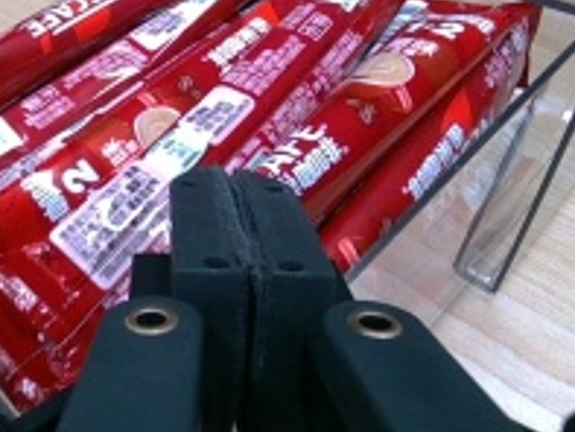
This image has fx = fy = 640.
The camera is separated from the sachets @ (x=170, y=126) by 5.4 in.
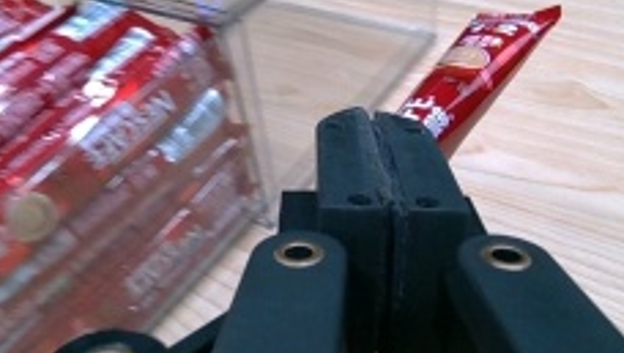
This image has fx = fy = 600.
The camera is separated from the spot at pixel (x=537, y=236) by 10.3 in.
